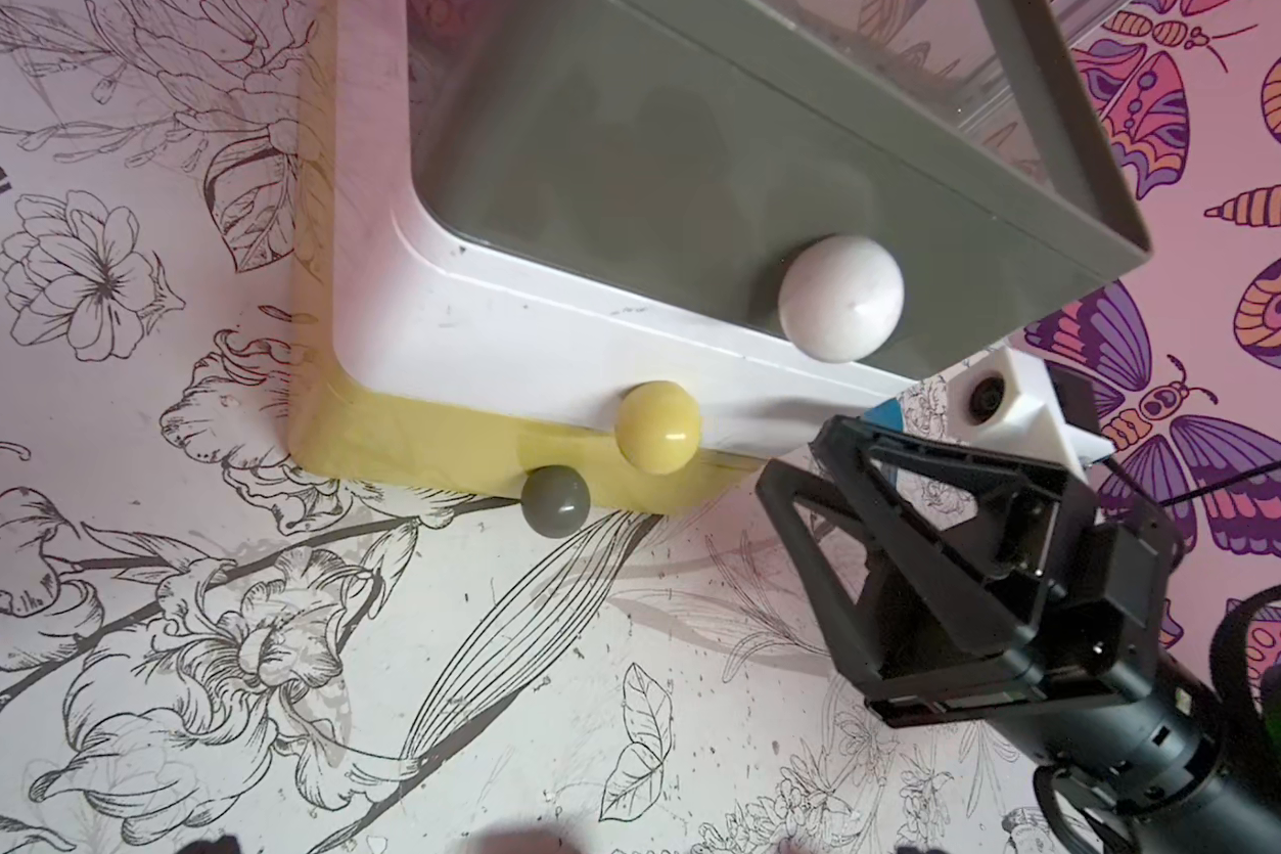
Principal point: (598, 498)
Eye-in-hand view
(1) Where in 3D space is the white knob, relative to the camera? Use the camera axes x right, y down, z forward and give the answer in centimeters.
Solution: 6.8, -5.0, 17.2
